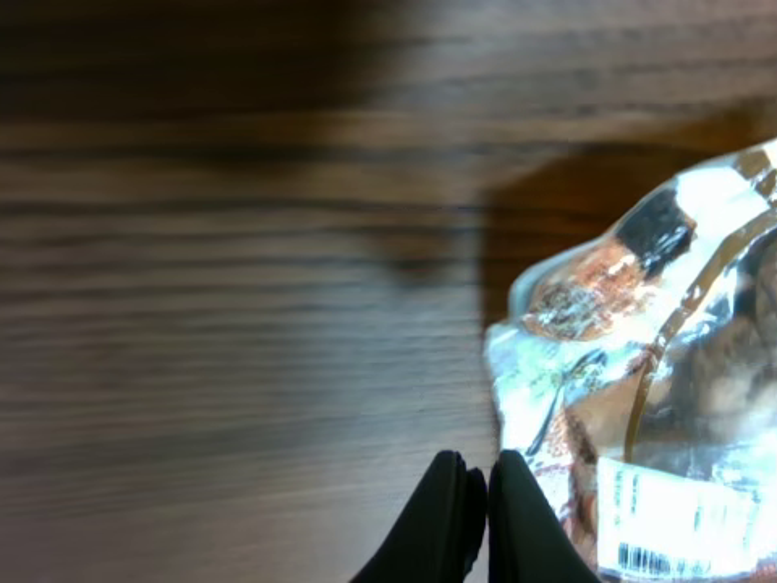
Please state the horizontal and vertical adjustment that aligns the gripper's axis with the packet at (x=735, y=350).
(A) 64 mm left, then 6 mm up (B) 64 mm right, then 6 mm up
B
Along the approach direction, how far is the packet at (x=735, y=350) past the fingertips?
(A) 8 mm (B) 4 mm (C) 33 mm (D) 16 mm
C
